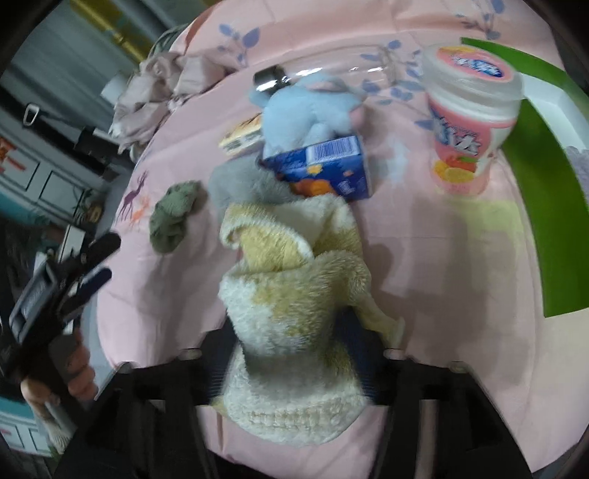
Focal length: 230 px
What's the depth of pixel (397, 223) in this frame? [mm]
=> It's roughly 160 millimeters from the lens.
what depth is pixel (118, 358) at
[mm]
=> Pixel (118, 358) sits about 232 millimeters away.
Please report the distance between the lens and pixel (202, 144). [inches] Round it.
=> 13 inches.
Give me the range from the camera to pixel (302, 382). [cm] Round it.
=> 9 centimeters.
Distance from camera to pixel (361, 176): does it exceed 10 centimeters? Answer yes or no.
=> yes
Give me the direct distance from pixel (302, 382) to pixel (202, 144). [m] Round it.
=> They're about 0.35 meters apart.
